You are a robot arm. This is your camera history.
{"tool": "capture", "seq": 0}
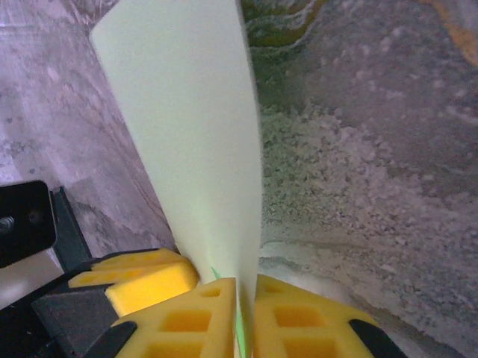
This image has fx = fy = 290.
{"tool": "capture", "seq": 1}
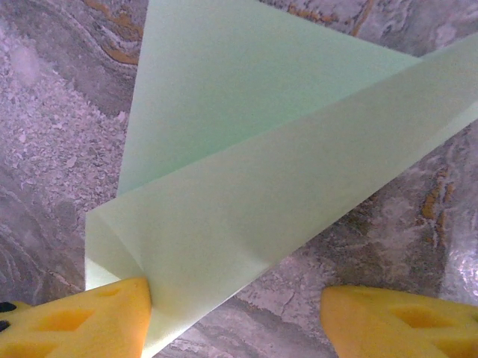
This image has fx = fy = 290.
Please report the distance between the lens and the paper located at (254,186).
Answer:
3.3 in from the camera.
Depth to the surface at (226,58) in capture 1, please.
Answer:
Close to 3.0 in.
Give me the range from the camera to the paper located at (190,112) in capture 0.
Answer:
I'd estimate 4.3 in.
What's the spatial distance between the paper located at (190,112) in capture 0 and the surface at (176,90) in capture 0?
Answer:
I'd say 0.4 in.
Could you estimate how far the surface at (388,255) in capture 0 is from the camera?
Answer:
Estimated at 2.8 in.
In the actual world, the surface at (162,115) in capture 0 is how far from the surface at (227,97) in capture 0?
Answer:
1.9 in
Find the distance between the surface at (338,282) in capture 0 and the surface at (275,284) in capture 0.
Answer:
Somewhere around 0.8 in.
